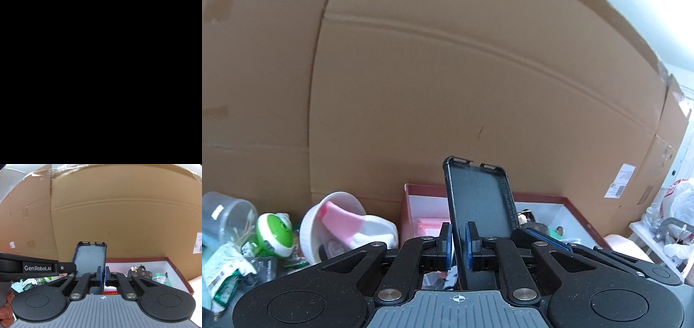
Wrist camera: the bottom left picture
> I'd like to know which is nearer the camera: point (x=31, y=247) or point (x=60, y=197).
point (x=60, y=197)
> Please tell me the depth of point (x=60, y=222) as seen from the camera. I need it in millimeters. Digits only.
303
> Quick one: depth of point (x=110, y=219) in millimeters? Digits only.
274
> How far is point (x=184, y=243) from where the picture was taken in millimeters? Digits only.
253
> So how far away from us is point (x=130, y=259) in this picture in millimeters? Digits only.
300
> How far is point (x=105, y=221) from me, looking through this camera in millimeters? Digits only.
278
